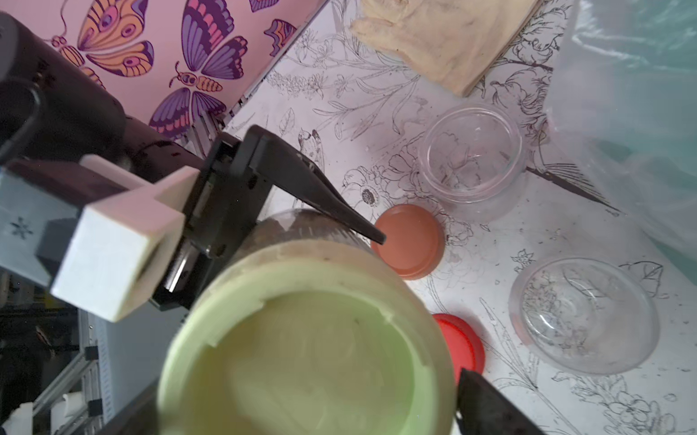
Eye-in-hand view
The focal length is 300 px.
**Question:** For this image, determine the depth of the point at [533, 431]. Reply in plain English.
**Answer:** Close to 74 millimeters.

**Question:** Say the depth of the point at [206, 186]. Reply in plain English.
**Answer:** Estimated at 163 millimeters.

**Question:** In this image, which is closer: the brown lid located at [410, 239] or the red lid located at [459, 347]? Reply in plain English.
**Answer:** The closer one is the red lid.

